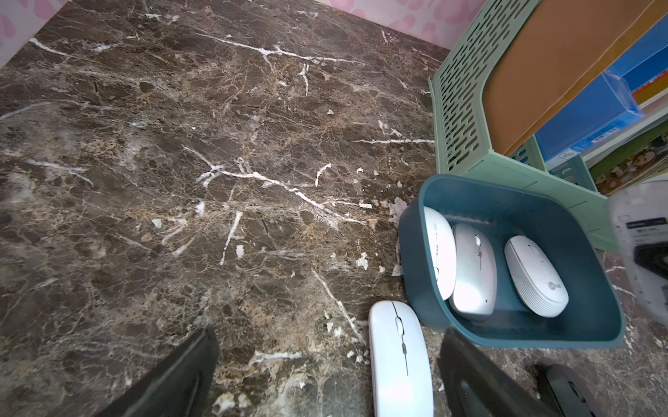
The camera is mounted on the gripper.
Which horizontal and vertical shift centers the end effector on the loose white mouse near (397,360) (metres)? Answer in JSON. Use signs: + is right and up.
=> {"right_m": 0.064, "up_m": -0.123}
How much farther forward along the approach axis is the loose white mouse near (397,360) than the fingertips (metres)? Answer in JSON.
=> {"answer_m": 0.068}
